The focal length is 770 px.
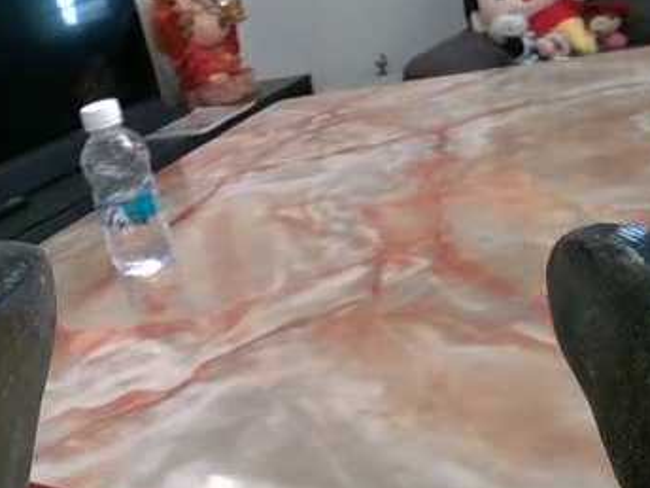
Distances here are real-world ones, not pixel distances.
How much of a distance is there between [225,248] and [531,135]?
31.9cm

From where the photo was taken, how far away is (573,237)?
102 mm

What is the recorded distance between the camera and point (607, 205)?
57.4 cm

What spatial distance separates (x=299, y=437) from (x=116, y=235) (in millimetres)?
302

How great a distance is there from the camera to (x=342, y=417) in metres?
0.387

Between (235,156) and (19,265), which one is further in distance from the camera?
(235,156)

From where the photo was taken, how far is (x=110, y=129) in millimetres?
594

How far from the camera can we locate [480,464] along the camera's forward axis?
13.26 inches

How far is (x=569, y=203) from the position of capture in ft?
1.940

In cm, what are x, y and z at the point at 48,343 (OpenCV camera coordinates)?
(-3.5, 1.2, 9.3)

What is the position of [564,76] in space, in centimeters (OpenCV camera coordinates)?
(27.2, -19.2, 96.0)

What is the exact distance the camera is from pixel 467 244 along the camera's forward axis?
0.554 metres

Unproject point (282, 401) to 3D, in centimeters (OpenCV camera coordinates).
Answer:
(-2.4, 8.5, 40.9)

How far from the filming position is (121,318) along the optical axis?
0.550 m

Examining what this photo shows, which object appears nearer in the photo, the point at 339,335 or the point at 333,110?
the point at 339,335

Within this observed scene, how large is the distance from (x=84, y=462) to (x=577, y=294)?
0.346 metres

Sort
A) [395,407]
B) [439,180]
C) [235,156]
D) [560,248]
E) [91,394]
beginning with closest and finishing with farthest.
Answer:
[560,248], [395,407], [91,394], [439,180], [235,156]

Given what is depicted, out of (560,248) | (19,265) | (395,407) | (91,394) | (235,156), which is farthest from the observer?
(235,156)

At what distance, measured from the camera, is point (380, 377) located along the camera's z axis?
0.414 m

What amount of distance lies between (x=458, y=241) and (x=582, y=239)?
469mm

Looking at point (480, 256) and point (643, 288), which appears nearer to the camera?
point (643, 288)

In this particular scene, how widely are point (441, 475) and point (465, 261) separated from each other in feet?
0.721

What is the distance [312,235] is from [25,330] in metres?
0.555
